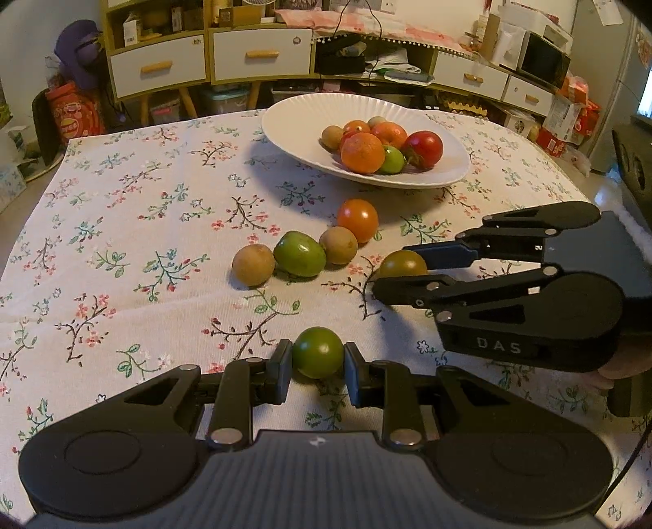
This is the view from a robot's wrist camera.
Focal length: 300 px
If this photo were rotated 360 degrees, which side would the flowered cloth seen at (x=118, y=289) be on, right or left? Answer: Left
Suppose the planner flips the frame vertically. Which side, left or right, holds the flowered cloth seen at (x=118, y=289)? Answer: Left
